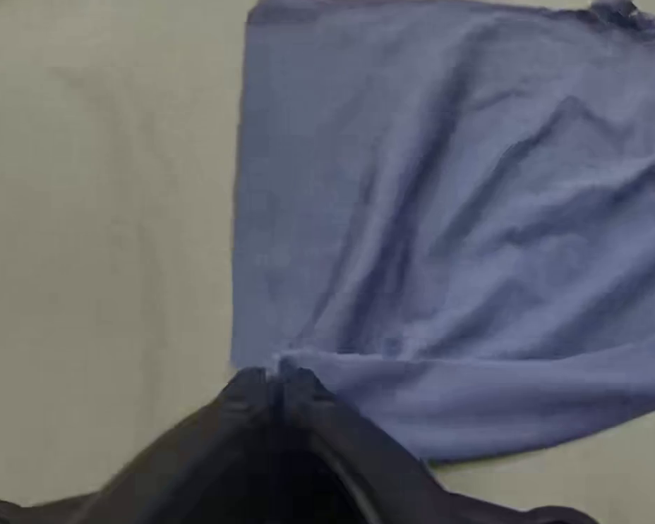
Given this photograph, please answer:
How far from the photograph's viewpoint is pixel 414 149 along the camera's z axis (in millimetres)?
233

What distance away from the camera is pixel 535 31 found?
349mm

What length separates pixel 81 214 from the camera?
0.208 meters

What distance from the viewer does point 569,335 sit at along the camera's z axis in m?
0.173

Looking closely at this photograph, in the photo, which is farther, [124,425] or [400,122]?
[400,122]

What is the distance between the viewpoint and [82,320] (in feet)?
0.563

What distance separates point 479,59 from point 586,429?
0.290 m

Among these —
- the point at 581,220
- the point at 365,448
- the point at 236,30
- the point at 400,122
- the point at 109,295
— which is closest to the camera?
the point at 365,448

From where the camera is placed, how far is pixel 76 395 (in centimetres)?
15.2

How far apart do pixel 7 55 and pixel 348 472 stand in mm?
575

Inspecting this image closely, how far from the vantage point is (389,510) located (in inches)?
2.52

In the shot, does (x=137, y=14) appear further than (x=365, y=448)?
Yes

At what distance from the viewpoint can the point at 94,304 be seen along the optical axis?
0.177m

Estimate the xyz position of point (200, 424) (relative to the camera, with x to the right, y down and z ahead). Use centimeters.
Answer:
(-2.7, 3.8, 8.4)

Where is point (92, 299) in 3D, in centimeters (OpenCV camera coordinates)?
(-11.6, 2.2, 17.9)

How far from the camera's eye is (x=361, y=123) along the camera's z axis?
10.05 inches

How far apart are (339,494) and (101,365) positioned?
135 millimetres

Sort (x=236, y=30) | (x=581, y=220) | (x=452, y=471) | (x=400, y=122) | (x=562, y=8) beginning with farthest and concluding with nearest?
(x=562, y=8) > (x=236, y=30) > (x=400, y=122) > (x=581, y=220) > (x=452, y=471)

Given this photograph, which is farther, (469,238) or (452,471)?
(469,238)

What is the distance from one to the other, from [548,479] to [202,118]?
29.2 cm

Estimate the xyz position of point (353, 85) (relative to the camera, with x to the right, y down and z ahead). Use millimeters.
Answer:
(22, -131, 282)

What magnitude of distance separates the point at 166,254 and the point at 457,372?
14.8cm

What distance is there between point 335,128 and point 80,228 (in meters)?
0.173
